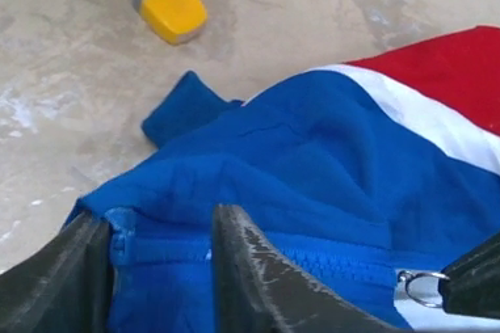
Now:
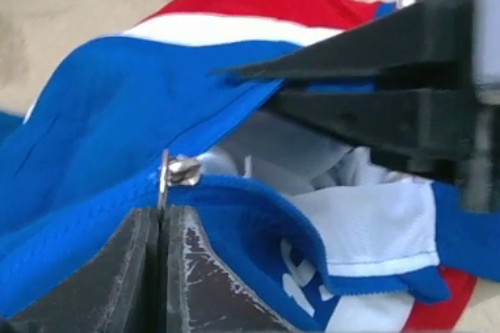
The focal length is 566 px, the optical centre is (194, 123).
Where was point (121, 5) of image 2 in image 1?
[329, 22]
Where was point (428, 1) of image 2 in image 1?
moved
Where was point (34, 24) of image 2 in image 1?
[248, 8]
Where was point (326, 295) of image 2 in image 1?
out of view
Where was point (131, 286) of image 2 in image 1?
on the gripper
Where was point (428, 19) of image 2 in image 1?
moved
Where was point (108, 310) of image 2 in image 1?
on the gripper
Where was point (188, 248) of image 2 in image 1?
on the gripper
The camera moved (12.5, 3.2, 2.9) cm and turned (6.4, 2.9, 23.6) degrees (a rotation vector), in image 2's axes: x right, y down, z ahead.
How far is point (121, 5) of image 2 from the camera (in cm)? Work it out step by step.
In image 1: (329, 22)
Lens distortion: small
With the camera's turn undone = (329, 22) rotated by (-6.4, -2.9, -23.6) degrees = (260, 47)
Shift in x = 260 - 121 = 139 px
Pixels from centre = 260 - 194 = 66 px
Depth = (focal length * move right - pixels from centre * move ahead) / shift = (566 * 12.5 - 66 * 2.9) / 139 = (7075 - 191.4) / 139 = 6883.6 / 139 = 49.5 cm
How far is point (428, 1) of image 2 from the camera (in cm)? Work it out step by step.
In image 1: it moved, so can't triangulate
Depth: about 17.6 cm
